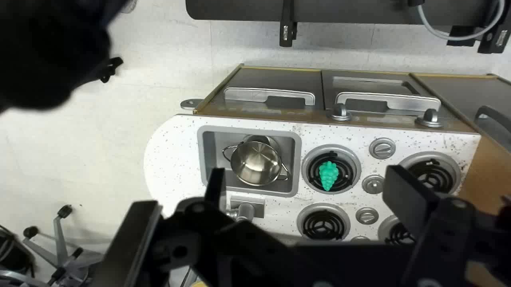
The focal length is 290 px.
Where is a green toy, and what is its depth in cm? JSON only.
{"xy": [329, 172], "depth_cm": 66.8}
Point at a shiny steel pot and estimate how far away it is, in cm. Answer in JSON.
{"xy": [258, 166], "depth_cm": 77.6}
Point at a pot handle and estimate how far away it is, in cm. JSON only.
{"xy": [231, 146], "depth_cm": 76.5}
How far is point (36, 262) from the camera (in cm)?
211.0
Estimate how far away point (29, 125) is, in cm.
155.6
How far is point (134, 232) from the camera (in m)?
0.098
